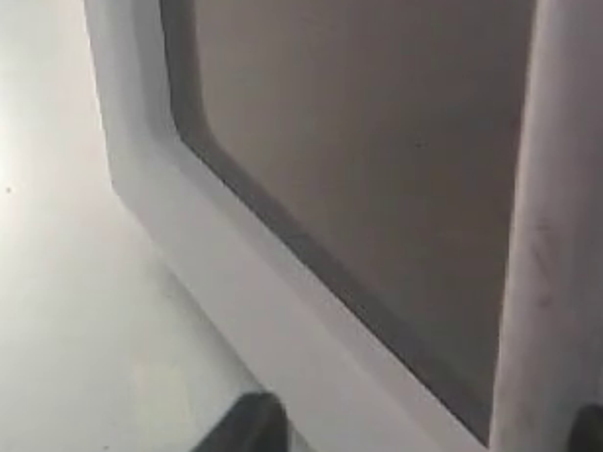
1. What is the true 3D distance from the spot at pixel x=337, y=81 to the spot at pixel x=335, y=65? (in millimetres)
4 millimetres
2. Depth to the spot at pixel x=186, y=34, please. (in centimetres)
36.8 centimetres
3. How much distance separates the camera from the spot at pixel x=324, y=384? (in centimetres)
30.1 centimetres
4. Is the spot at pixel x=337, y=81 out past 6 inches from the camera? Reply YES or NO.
YES
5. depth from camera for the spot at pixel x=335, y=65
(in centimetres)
25.9 centimetres
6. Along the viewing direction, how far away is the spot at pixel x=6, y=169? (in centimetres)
53.5 centimetres
